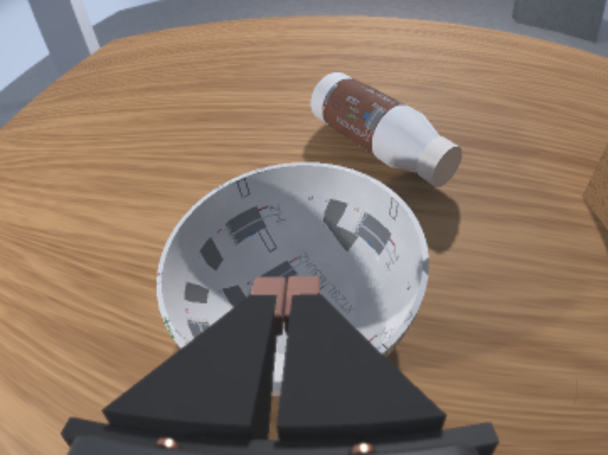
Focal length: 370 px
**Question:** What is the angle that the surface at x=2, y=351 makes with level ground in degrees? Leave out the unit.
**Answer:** 0

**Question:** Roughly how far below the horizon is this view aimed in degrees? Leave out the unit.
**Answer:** 48

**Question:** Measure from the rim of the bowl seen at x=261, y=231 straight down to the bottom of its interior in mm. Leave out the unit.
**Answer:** 44

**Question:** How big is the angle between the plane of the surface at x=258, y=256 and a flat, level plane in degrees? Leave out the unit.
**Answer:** 36

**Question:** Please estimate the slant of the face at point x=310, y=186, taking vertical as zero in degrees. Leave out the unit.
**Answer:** 12

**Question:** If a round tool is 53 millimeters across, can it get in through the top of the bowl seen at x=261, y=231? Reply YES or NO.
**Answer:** YES

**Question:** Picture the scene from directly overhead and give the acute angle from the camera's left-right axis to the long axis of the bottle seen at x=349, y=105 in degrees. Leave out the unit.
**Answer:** 56

